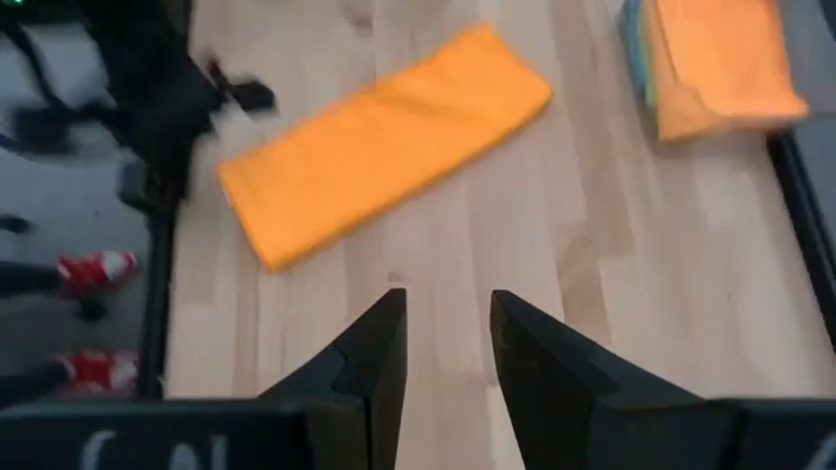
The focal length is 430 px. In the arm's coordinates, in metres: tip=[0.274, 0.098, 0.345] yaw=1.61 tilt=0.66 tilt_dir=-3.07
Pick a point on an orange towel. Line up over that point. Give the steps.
Orange towel: pixel (393, 137)
Going straight down, the gripper lands at: (436, 353)
Offset right in the picture ~ -0.048 m
Offset up in the picture ~ 0.249 m
Picture right, in the arm's axes = (cos(yaw), sin(yaw)) = (cos(1.61), sin(1.61)) = (-0.039, 0.999)
Picture up, in the arm's axes = (-sin(yaw), cos(yaw)) = (-0.999, -0.039)
Move = offset right * picture right + offset up * picture up = -0.048 * (-0.039, 0.999) + 0.249 * (-0.999, -0.039) = (-0.247, -0.058) m
Goal = tip + move = (0.274, 0.098) + (-0.247, -0.058) = (0.027, 0.040) m
Length of the move = sqrt((-0.247)**2 + (-0.058)**2) = 0.254 m
Lined up before moving (within 0.02 m)? 0.254 >= 0.02, so no
